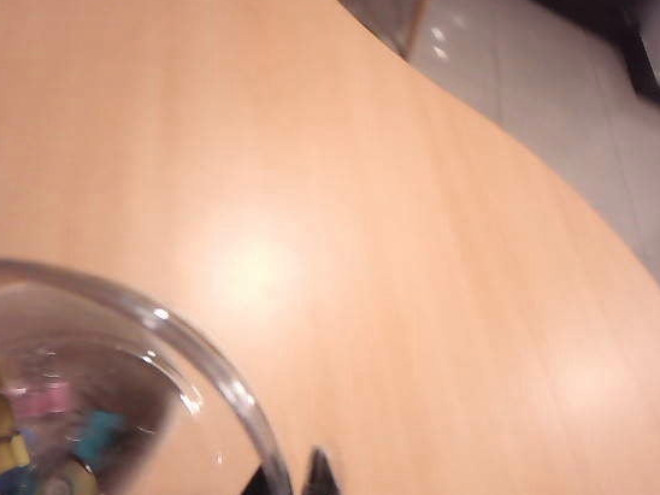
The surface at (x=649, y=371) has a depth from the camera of 48.8cm.
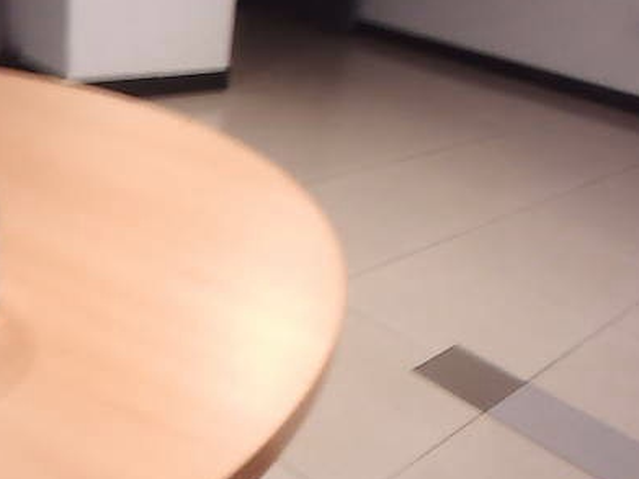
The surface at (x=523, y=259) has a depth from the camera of 249.7cm.
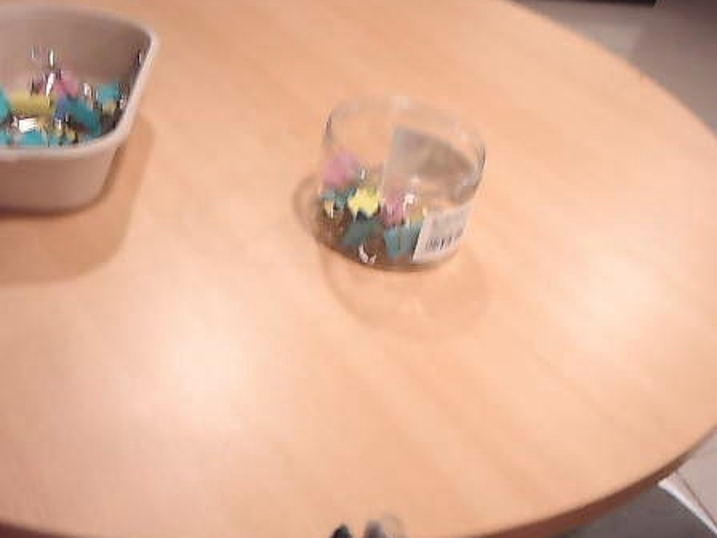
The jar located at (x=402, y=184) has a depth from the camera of 41.7cm.
